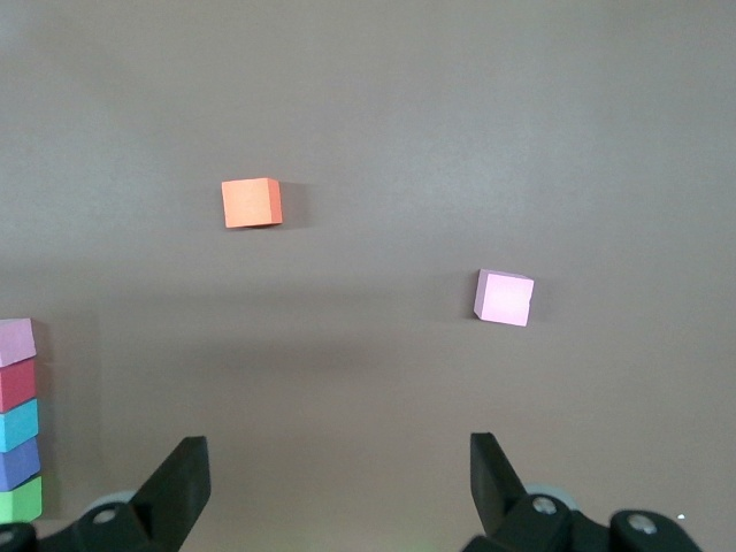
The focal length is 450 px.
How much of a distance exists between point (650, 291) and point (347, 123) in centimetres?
48.3

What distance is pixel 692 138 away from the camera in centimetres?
59.0

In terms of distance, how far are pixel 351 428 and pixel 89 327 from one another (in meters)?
0.429

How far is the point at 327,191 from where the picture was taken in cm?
62.9

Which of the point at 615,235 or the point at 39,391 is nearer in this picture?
the point at 615,235

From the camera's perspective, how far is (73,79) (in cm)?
62.9

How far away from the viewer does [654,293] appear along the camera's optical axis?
619mm

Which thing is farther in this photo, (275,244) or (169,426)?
(169,426)

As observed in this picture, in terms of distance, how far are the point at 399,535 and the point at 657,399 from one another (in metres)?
0.435

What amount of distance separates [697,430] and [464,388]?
34.3 cm

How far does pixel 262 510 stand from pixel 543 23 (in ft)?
2.676

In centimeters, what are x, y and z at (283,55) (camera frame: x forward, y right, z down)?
(60.9, -12.0, -30.6)

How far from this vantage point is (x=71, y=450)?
0.704 metres

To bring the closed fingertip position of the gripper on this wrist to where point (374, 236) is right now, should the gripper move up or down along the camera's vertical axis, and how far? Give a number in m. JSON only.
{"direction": "up", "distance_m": 0.119}

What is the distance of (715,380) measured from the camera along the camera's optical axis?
0.629 meters

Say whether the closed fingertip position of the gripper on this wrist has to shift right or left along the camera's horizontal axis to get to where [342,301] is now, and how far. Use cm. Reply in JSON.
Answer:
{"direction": "left", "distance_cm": 3.1}

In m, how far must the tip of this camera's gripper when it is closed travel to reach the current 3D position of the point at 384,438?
0.538

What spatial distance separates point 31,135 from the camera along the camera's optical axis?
0.642 meters

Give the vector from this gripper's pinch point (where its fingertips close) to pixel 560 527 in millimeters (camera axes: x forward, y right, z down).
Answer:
(-66, 53, -5)

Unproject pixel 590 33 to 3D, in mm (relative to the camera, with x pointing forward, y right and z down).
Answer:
(582, 290, -323)

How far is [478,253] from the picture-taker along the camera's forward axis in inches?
24.68

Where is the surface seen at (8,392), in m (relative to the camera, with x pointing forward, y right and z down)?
(0.646, -0.531, 0.168)

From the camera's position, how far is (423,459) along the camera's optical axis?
670 millimetres

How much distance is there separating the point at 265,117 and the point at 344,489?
564 millimetres

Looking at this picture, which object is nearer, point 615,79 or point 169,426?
point 615,79
